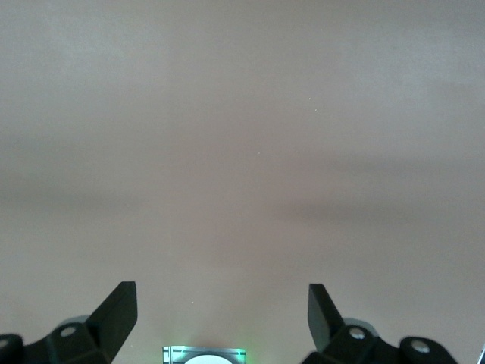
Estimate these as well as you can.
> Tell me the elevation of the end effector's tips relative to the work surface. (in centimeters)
roughly 40.2 cm
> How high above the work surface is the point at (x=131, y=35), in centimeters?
roughly 0.0 cm
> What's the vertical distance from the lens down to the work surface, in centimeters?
roughly 54.2 cm
